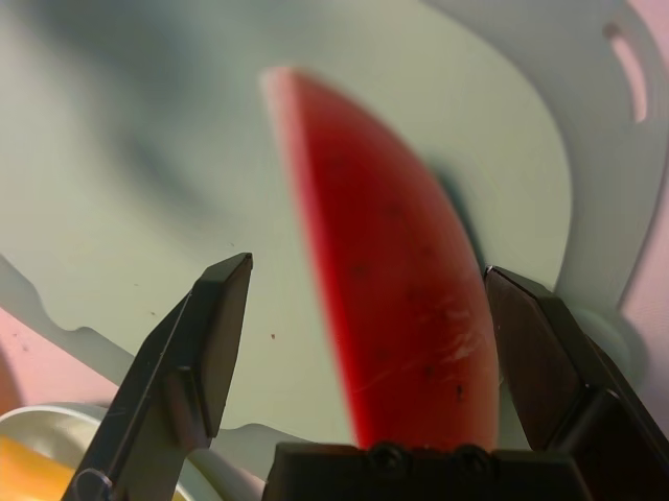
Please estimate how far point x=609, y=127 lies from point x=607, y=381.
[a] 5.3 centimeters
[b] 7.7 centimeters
b
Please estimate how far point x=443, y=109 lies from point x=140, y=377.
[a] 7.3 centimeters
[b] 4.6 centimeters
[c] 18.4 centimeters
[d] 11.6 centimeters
d
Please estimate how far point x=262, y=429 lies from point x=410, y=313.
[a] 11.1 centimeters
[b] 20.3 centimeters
a
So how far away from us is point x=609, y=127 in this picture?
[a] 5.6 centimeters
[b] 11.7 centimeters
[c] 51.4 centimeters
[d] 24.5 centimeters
b
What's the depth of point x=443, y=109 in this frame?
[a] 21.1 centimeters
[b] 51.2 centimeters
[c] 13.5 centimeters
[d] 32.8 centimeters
c
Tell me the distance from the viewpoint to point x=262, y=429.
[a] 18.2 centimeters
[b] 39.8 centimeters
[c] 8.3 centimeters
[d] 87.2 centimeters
a
